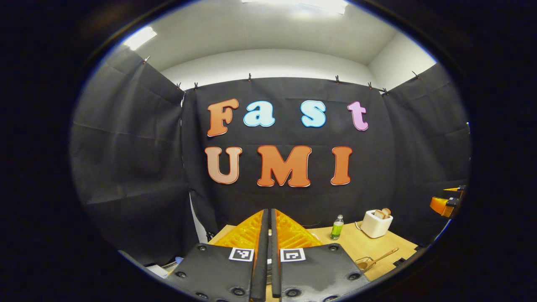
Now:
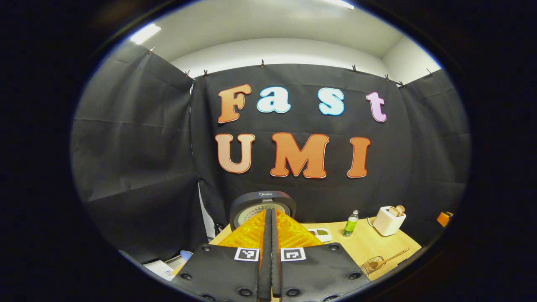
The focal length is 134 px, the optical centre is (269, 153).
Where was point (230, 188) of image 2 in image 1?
[220, 198]
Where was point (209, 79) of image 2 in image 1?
[199, 93]
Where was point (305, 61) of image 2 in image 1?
[290, 75]
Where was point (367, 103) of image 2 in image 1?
[349, 113]
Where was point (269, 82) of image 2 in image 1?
[256, 96]
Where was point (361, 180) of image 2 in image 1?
[345, 187]
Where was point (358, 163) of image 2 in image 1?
[341, 171]
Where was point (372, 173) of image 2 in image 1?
[356, 180]
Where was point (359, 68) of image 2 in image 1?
[342, 78]
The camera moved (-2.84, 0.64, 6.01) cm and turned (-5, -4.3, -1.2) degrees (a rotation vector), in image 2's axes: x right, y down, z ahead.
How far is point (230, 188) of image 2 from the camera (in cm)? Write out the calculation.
In image 1: (220, 198)
Lens distortion: too large to triangulate
Depth by eye ≈ 97.5 cm
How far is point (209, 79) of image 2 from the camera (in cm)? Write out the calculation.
In image 1: (199, 93)
Lens distortion: too large to triangulate
Depth by eye ≈ 96.9 cm
